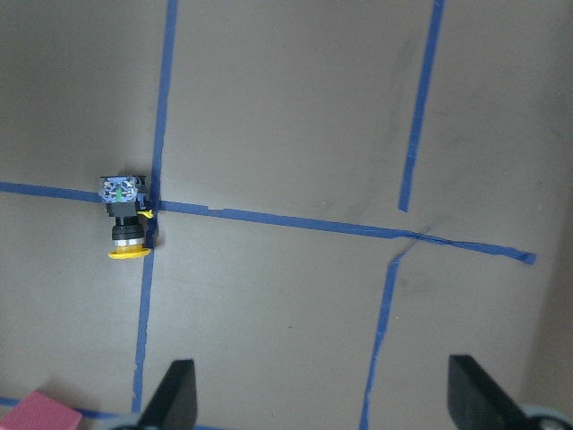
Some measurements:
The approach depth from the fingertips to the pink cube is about 9.6 inches.
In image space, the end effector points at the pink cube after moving down.
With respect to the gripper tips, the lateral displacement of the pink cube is 10.6 inches left.
